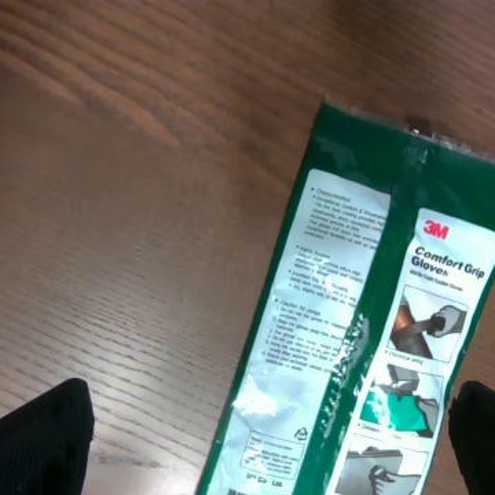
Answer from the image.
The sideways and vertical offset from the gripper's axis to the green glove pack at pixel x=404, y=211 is 0.081 meters right and 0.024 meters down.
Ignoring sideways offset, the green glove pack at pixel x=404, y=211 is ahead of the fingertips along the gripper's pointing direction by 0.175 meters.
